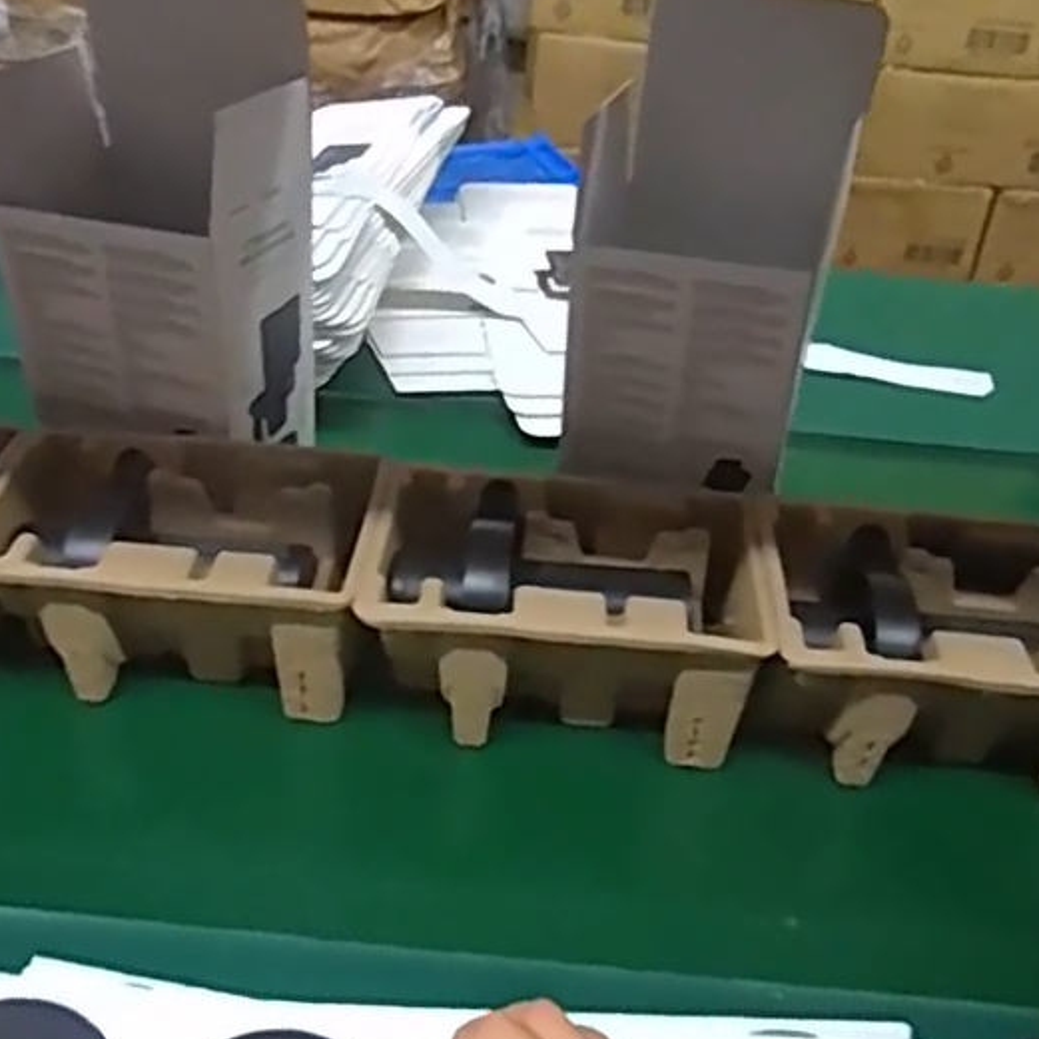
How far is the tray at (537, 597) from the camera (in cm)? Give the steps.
Edge pixels: (352, 597), (776, 637)
True size ~ 25.5 cm
Size in the image = sqrt((776 - 352)**2 + (637 - 597)**2) = 426 px
Focal length ~ 1140 px
Distance = focal length * true size / size in the image = 1140 * 25.5 / 426 = 68.2 cm
